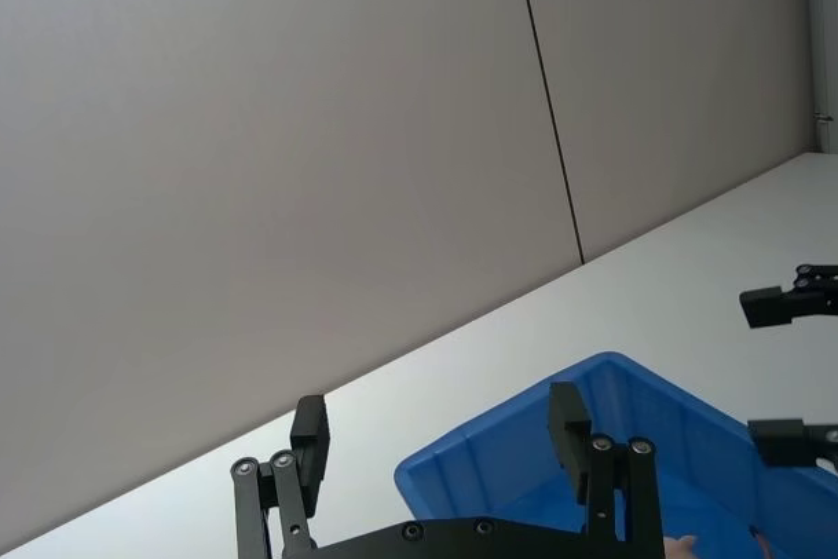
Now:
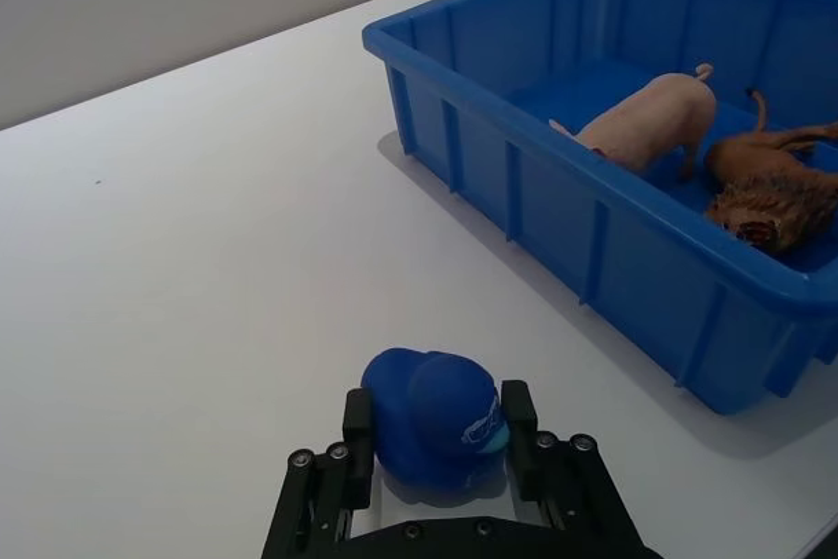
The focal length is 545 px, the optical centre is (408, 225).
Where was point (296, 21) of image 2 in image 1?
[366, 367]
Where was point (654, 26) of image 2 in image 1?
[661, 435]
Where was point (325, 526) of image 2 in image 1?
on the gripper
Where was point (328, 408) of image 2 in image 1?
out of view
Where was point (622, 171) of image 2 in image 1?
out of view
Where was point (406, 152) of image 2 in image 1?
out of view
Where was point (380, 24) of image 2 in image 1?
[408, 464]
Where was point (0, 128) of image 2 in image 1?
[122, 488]
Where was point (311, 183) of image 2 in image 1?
out of view
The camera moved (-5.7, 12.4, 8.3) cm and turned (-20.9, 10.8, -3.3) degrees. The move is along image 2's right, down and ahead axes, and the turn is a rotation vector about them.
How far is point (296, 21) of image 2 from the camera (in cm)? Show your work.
Match in image 1: (366, 367)
Lens distortion: small
With the camera's turn undone = (366, 367) rotated by (20.9, -10.8, 3.3) degrees = (259, 160)
Disparity in y = 160 - 21 = 139 px
Pixels from centre = 160 - 225 = -65 px
Depth = (focal length · move down - pixels from centre · move ahead) / disparity = (545 · 12.4 - (-65) · 8.3) / 139 = (6758 - (-539.5)) / 139 = 7297.5 / 139 = 52.5 cm
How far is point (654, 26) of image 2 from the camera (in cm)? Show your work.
Match in image 1: (661, 435)
Lens distortion: small
With the camera's turn undone = (661, 435) rotated by (20.9, -10.8, 3.3) degrees = (526, 230)
Disparity in y = 230 - 26 = 204 px
Pixels from centre = 230 - 225 = 5 px
Depth = (focal length · move down - pixels from centre · move ahead) / disparity = (545 · 12.4 - 5 · 8.3) / 204 = (6758 - 41.5) / 204 = 6716.5 / 204 = 32.9 cm
